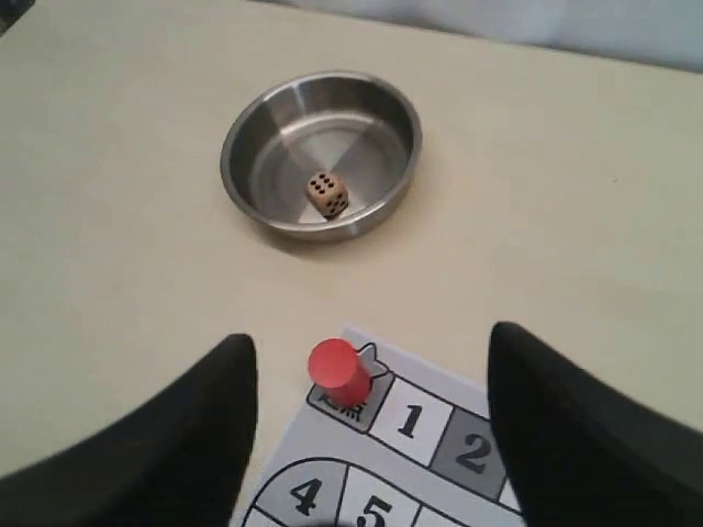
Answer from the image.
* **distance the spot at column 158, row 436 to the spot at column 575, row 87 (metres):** 0.53
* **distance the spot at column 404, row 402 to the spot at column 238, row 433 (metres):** 0.30
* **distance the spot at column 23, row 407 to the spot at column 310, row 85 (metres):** 0.37
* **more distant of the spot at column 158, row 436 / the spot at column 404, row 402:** spot at column 404, row 402
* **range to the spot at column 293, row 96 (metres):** 0.53
